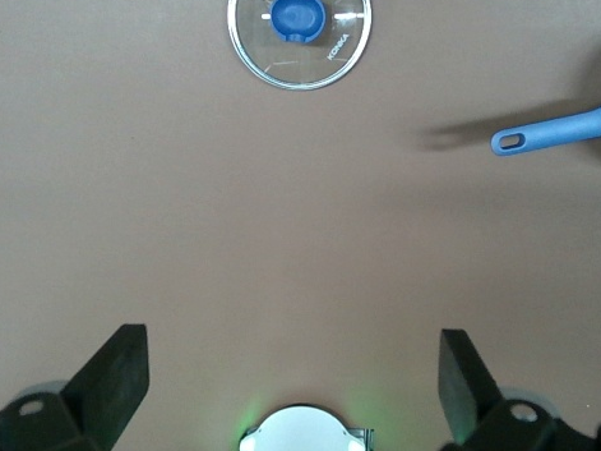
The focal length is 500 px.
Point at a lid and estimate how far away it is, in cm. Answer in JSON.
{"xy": [300, 17], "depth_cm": 54.3}
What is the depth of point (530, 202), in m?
0.65
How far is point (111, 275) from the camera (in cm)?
67.9
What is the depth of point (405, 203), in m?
0.65
